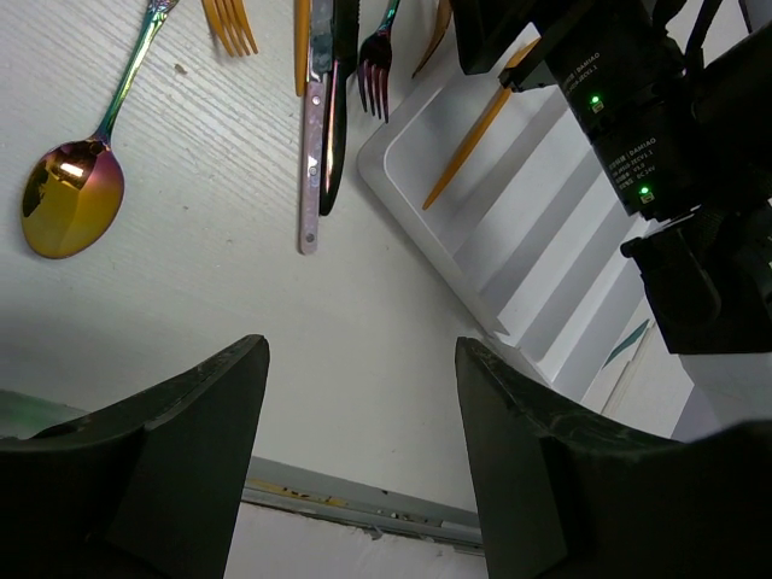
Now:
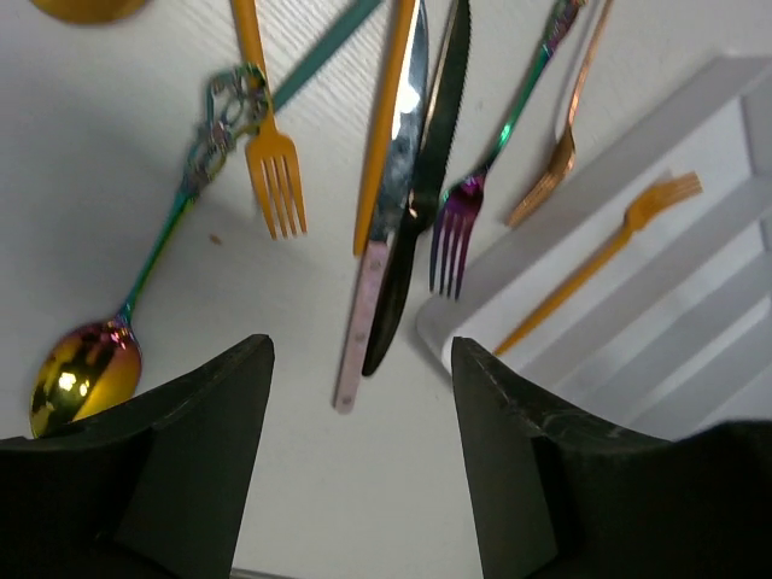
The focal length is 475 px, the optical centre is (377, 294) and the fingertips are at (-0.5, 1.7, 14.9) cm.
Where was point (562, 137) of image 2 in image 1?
[440, 3]
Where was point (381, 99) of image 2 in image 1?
out of view
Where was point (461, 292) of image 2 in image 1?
[389, 131]
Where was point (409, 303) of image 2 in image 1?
[349, 147]
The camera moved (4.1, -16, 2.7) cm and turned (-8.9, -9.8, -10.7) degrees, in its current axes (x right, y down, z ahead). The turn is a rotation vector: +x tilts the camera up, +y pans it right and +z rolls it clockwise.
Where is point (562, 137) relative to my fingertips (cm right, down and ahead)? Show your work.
Match in image 1: (440, 3)
Lens distortion: small
Without the rotation = (440, 3) rotated by (8.9, 9.8, 10.7) degrees = (610, -101)
Parallax in y = -101 - 137 = -238 px
Pixels from centre = -101 - 294 = -395 px
Depth = (focal length · move down - pixels from centre · move ahead) / parallax = (475 · (-16) - (-395) · 2.7) / (-238) = (-7600 - (-1066.5)) / (-238) = -6533.5 / (-238) = 27.5 cm
Right of the camera = (x - centre x) · depth / focal length = (562 - 377) · 27.5 / 475 = 10.7 cm
Down from the camera = (y - centre y) · depth / focal length = (137 - 294) · 27.5 / 475 = -9.1 cm
Offset = (right, down, depth) - fingertips = (10.7, -9.1, 27.5) - (-0.5, 1.7, 14.9) = (11.2, -10.8, 12.6) cm
Between the fingers? no
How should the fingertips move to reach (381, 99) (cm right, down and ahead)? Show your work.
Match in image 1: out of view, so can't triangulate
Depth by eye ≈ 22.6 cm
Right of the camera = (x - centre x) · depth / focal length = (381 - 377) · 22.6 / 475 = 0.2 cm
Down from the camera = (y - centre y) · depth / focal length = (99 - 294) · 22.6 / 475 = -9.3 cm
Offset = (right, down, depth) - fingertips = (0.2, -9.3, 22.6) - (-0.5, 1.7, 14.9) = (0.7, -11.0, 7.7) cm
Between the fingers? no
